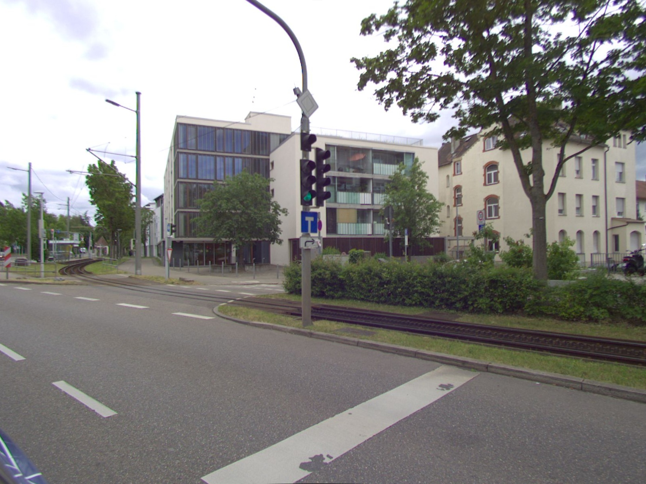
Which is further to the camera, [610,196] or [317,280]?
[610,196]

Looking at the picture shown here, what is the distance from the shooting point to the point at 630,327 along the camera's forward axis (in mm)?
7444

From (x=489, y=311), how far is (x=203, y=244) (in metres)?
32.5

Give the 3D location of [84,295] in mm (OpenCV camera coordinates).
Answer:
(-8402, 1822, 14145)

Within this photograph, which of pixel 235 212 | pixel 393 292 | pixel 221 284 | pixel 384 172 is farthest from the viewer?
pixel 384 172

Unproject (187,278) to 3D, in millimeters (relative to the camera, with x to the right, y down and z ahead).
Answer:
(-8022, 2098, 23863)

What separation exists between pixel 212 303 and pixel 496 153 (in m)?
37.4

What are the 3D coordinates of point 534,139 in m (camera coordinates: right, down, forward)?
(5.69, -2.67, 10.86)

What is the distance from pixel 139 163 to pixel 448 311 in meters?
20.7

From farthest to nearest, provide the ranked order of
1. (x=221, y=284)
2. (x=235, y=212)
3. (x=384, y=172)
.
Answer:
(x=384, y=172) → (x=235, y=212) → (x=221, y=284)

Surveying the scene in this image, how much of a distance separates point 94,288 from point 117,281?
387 cm

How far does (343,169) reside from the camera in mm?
37371

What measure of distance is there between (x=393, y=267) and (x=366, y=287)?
3.07 feet

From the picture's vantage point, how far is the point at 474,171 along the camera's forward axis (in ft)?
144

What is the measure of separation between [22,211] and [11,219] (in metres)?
1.21

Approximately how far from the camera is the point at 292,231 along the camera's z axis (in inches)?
1355

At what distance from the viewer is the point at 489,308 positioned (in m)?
9.41

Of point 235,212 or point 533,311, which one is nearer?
point 533,311

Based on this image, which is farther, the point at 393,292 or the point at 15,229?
the point at 15,229

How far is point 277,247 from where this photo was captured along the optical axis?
38648 millimetres

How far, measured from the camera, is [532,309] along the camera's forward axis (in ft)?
28.8

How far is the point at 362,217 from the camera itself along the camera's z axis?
124 ft

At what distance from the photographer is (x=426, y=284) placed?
10446 mm
